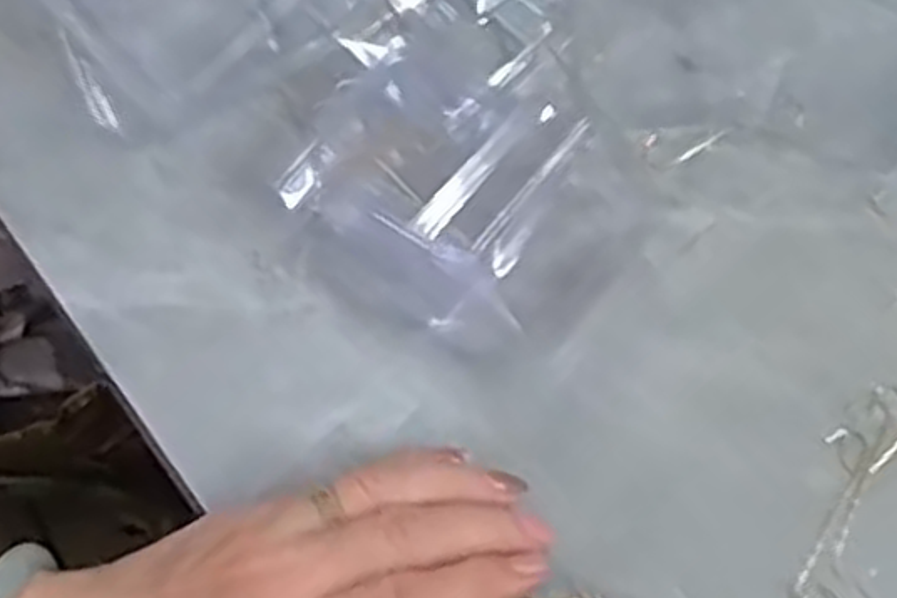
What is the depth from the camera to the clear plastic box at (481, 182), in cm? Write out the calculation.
Edges: (275, 192), (637, 192)
Physical span across the view ≈ 12.7 cm
Span in pixels = 637 - 275 = 362 px
Focal length ≈ 1140 px
Depth = focal length * physical span / span in pixels = 1140 * 12.7 / 362 = 40.0 cm
